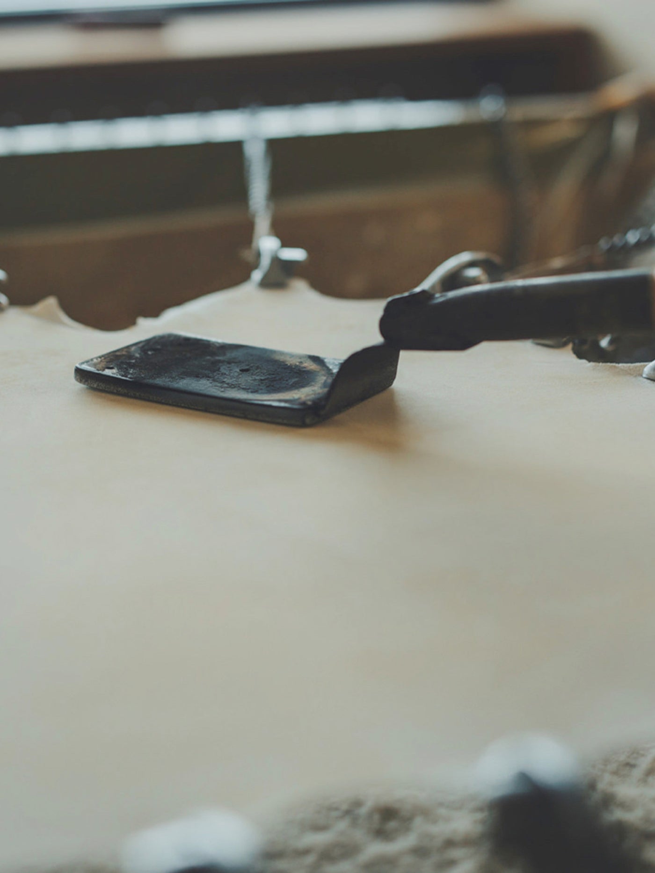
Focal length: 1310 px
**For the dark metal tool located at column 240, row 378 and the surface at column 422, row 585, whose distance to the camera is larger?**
dark metal tool located at column 240, row 378

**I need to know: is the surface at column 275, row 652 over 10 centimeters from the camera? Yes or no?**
Yes

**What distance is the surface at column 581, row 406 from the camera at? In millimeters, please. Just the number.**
411

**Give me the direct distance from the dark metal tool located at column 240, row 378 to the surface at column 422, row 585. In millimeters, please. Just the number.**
110

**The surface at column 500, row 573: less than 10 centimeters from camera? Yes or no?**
No

